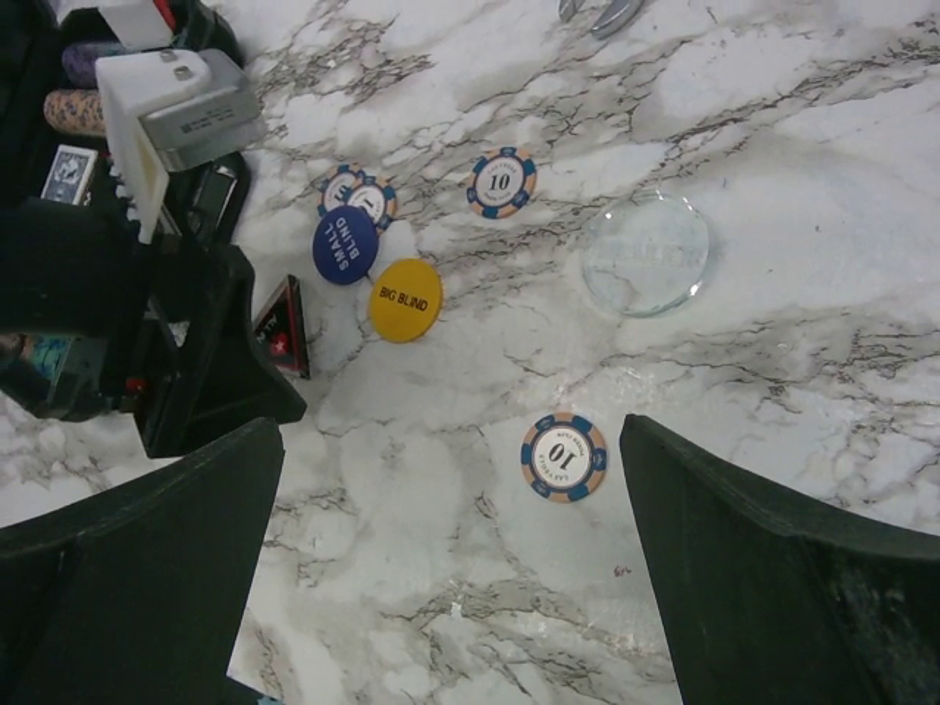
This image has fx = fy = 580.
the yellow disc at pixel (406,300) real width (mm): 48
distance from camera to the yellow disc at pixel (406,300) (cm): 32
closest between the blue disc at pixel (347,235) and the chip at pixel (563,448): chip
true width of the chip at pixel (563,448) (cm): 4
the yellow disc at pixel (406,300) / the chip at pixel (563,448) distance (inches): 5
